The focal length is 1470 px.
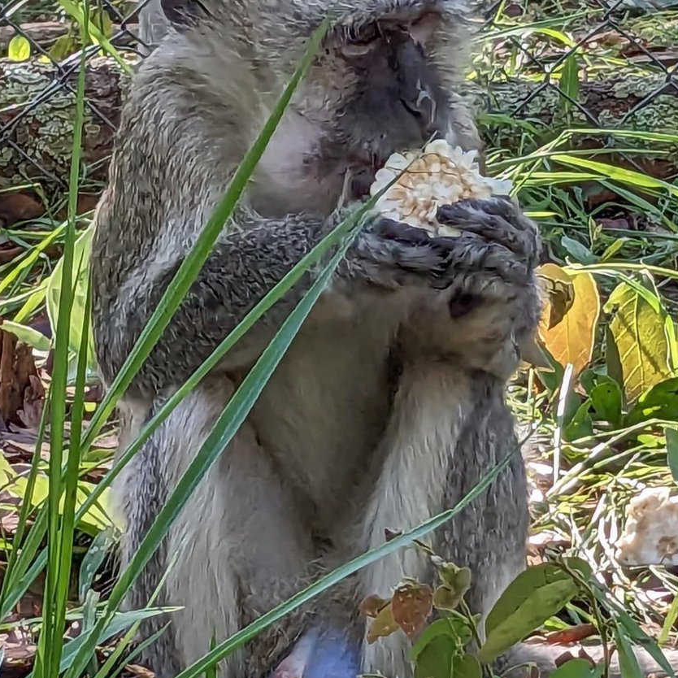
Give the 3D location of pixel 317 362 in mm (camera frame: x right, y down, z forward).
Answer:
(-43, 48, 2914)

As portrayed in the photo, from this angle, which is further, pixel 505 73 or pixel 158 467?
pixel 505 73

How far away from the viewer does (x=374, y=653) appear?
2.74m

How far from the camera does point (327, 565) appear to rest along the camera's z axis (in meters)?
2.97

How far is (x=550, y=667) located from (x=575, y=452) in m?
1.02

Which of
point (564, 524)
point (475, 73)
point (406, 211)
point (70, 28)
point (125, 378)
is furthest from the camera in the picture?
point (70, 28)

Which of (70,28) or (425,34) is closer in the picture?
(425,34)

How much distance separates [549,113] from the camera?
5543 mm

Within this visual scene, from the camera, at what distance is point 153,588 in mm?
2833

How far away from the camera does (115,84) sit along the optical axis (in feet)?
17.7

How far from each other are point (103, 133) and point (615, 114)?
1.94 metres

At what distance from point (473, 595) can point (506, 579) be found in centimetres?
11

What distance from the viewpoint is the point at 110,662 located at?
1.96m

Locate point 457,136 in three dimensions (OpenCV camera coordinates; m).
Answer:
(0.24, -0.42, 3.02)

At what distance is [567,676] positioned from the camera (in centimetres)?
229

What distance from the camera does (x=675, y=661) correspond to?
289cm

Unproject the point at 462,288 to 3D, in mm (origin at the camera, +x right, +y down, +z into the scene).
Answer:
(225, -93, 2667)

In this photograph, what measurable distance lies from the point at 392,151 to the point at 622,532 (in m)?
1.28

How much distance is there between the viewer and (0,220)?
17.7ft

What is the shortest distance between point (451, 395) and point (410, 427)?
3.9 inches

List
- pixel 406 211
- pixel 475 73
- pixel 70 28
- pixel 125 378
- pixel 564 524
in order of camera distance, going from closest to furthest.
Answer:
pixel 125 378, pixel 406 211, pixel 564 524, pixel 475 73, pixel 70 28

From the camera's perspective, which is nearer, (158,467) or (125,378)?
(125,378)

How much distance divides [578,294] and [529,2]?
3.29 meters
